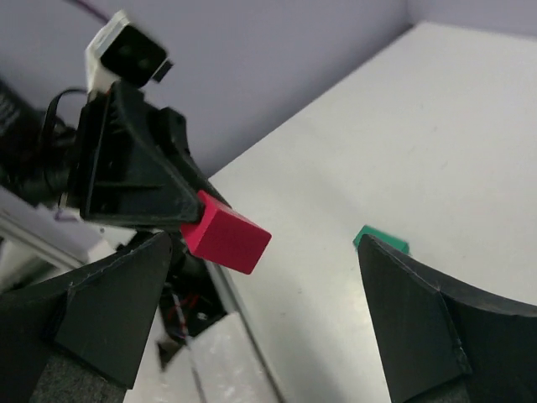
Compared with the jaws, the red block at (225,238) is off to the left.
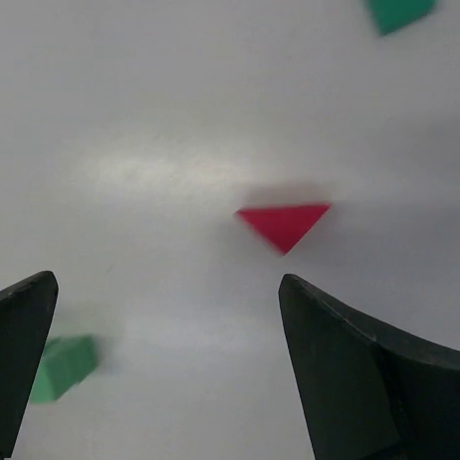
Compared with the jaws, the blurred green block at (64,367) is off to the left.
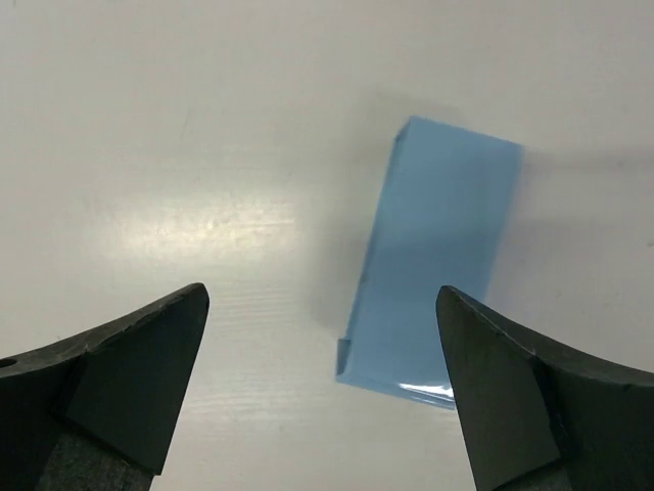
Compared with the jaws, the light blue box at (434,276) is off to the right.
